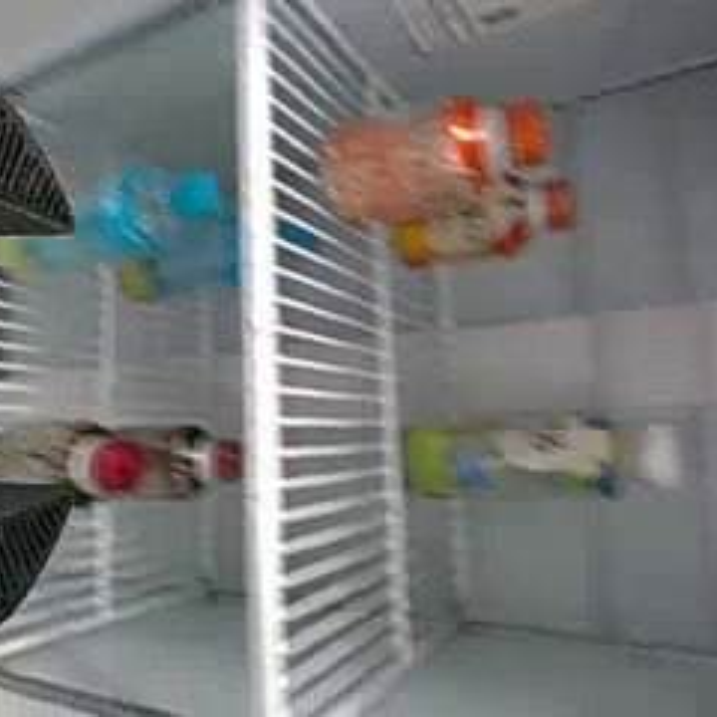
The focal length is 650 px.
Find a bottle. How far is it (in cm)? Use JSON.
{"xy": [410, 168], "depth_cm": 38.0}
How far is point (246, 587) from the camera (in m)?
0.705
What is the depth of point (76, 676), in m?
0.485
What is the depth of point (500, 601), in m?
0.600
